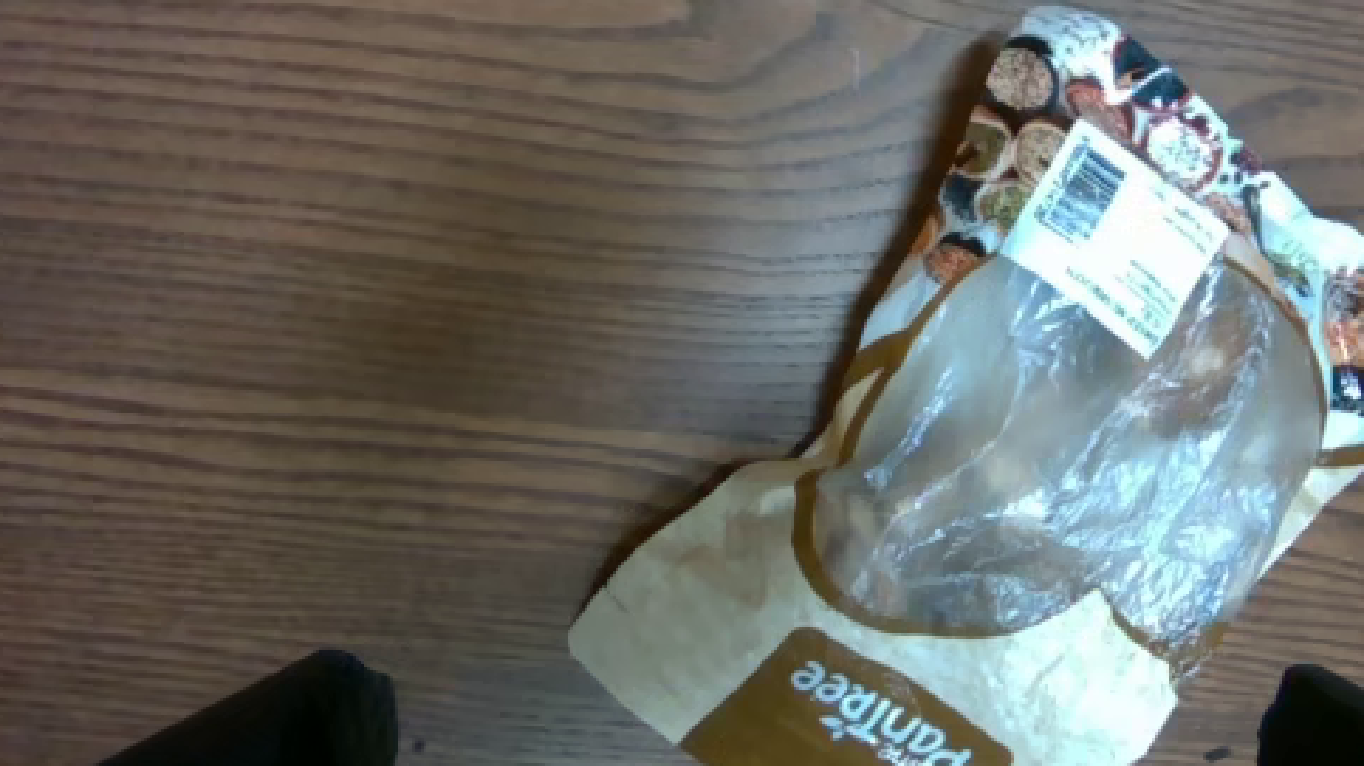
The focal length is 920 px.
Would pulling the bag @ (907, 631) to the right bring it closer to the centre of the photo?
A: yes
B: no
B
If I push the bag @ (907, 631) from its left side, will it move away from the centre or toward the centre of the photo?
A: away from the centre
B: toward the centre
A
